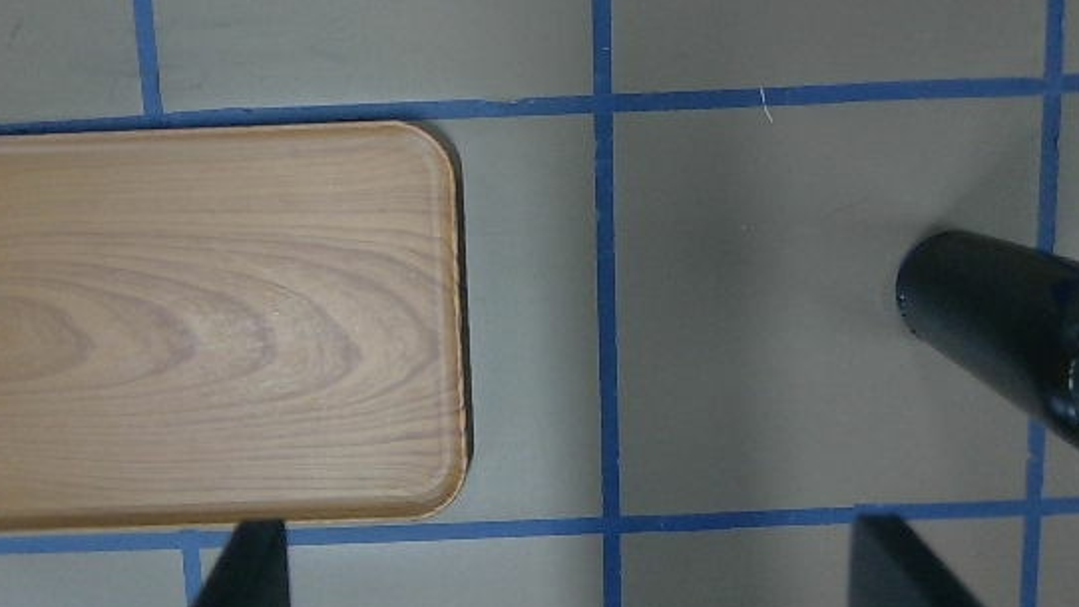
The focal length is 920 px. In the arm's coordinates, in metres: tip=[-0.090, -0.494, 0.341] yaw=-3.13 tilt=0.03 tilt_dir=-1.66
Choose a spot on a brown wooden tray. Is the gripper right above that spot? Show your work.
Brown wooden tray: pixel (196, 325)
Where the gripper would land: (517, 261)
Offset right in the image ≈ -0.178 m
Offset up in the image ≈ -0.031 m
Image right, in the arm's axes = (cos(yaw), sin(yaw)) = (cos(-3.13), sin(-3.13)) = (-1.000, -0.012)
Image up, in the arm's axes = (-sin(yaw), cos(yaw)) = (0.012, -1.000)
Move = offset right · image right + offset up · image up = -0.178 · (-1.000, -0.012) + (-0.031) · (0.012, -1.000) = (0.178, 0.033) m
Goal = tip + move = (-0.090, -0.494) + (0.178, 0.033) = (0.088, -0.461) m
Distance to move = √(0.178² + 0.033²) = 0.181 m
Lined up (within 0.02 m)? 0.181 ≥ 0.02, so no
